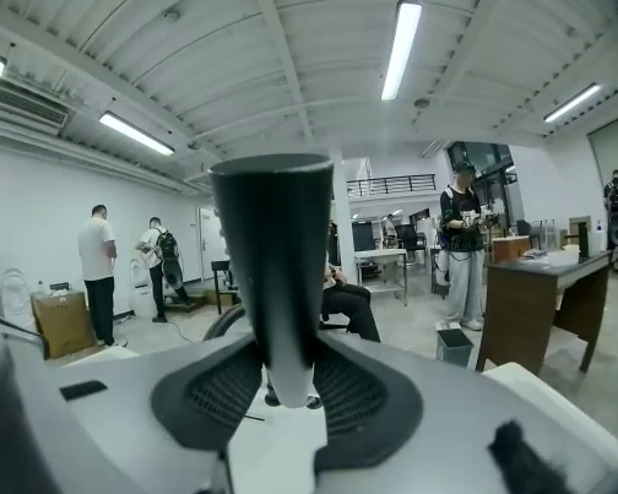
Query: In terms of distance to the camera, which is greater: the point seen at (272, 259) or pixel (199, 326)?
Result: pixel (199, 326)
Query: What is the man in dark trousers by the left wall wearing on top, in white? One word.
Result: Shirt
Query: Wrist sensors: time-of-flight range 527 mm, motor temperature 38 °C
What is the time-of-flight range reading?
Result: 527 mm
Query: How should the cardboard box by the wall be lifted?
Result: With two hands, supporting the base
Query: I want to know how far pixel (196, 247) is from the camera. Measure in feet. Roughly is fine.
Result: 15
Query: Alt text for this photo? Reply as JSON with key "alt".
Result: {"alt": "Wide-angle view of a white workshop with several people standing and one seated, seen past a dark cylinder in the foreground"}
